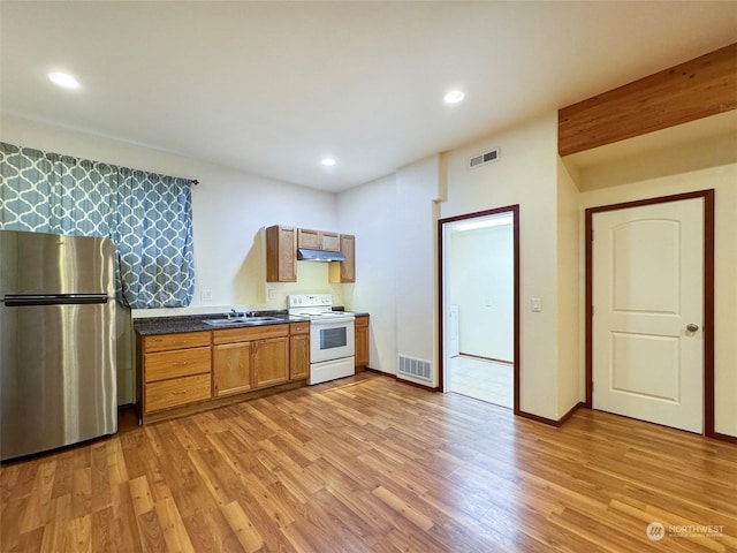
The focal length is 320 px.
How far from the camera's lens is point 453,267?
6.04 m

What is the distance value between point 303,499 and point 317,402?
5.44 feet

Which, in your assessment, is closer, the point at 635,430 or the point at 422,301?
the point at 635,430

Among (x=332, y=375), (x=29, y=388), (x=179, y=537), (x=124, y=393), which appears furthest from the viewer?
(x=332, y=375)

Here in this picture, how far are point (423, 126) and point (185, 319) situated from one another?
3479mm

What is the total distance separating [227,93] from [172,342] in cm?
238

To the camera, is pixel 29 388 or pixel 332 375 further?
pixel 332 375

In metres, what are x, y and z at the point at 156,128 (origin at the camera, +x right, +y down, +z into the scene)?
(-2.15, -1.49, 3.20)

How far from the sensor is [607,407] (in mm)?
3242

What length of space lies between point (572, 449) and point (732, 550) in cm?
97

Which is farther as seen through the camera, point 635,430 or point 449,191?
point 449,191

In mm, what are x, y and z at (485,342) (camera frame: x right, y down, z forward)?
(2059, 1166, 5578)

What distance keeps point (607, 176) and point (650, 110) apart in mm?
826

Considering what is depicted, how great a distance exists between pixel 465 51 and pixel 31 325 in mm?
3857

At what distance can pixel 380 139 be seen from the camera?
3516 millimetres

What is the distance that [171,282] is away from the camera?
12.0 feet

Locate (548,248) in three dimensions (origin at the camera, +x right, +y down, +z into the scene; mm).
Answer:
(1718, -269, 3020)

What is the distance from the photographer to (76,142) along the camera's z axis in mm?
3260

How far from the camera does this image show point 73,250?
266 centimetres

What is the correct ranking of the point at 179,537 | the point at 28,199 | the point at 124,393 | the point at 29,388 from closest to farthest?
the point at 179,537, the point at 29,388, the point at 28,199, the point at 124,393

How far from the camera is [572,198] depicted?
328 cm

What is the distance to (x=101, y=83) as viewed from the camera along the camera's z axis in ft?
8.10

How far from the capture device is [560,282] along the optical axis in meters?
3.03
